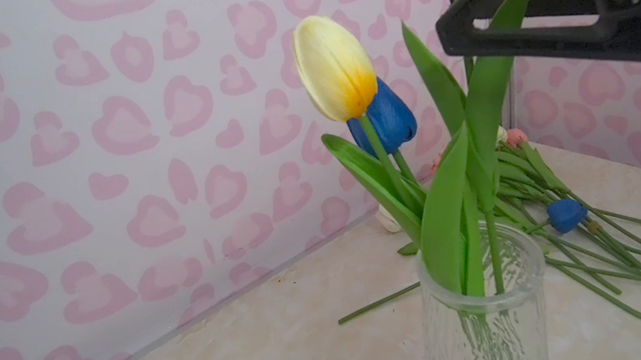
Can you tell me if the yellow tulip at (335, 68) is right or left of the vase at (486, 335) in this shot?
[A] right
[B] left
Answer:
[B]
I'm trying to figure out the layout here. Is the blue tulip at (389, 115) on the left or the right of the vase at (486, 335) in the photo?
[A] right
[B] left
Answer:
[B]
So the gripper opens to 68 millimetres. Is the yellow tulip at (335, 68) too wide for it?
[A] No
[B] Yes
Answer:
[A]
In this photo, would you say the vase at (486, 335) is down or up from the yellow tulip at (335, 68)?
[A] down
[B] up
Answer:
[A]
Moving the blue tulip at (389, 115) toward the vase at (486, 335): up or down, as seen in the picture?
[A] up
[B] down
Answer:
[B]
